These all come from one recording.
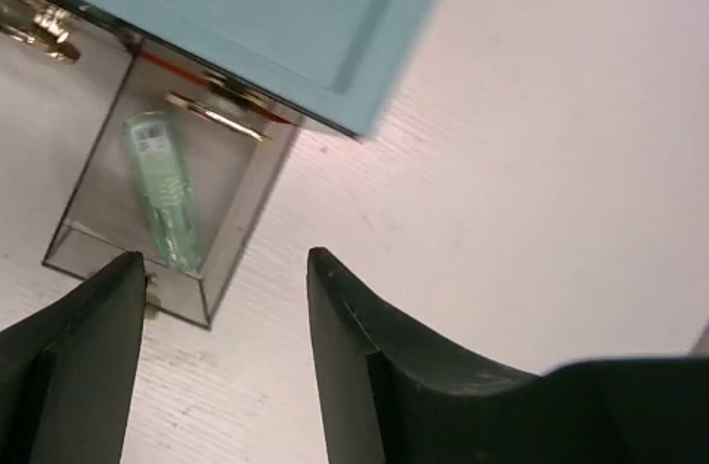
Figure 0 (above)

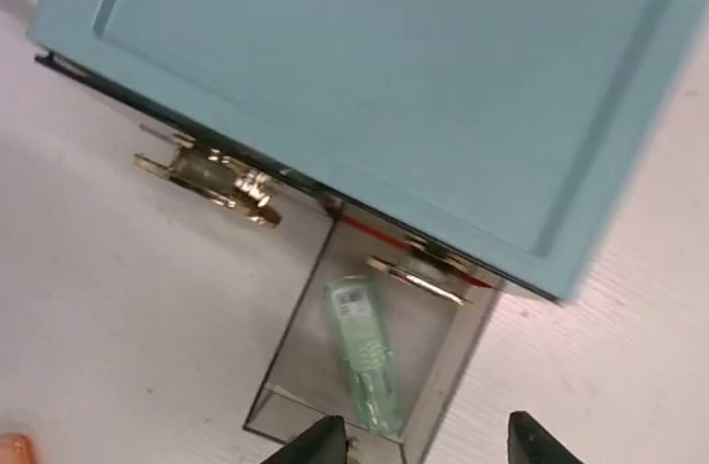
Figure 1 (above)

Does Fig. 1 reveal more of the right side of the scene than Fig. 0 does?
no

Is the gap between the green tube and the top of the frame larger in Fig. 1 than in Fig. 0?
yes

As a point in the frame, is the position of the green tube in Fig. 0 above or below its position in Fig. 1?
above

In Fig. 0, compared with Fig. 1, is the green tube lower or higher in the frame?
higher

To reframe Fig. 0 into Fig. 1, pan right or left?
left

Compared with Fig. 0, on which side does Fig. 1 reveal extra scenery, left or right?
left

